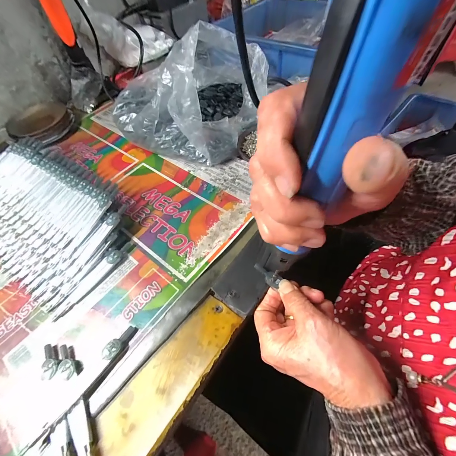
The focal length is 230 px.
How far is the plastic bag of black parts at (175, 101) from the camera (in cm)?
39.8
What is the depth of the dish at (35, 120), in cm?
46.6
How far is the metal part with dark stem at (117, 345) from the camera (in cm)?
22.3
